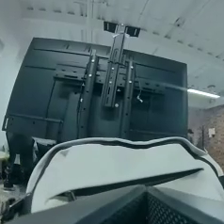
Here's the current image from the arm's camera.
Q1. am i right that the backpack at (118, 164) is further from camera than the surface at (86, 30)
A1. no

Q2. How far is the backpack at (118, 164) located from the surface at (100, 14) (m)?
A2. 2.56

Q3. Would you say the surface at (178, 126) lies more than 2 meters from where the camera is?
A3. no

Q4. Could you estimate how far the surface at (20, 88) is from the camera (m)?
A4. 0.90

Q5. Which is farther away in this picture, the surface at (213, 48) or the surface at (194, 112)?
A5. surface at (194, 112)

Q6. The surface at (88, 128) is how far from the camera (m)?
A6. 0.81

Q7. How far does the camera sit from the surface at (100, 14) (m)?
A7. 2.13

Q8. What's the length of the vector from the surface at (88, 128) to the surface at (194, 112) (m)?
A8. 4.72

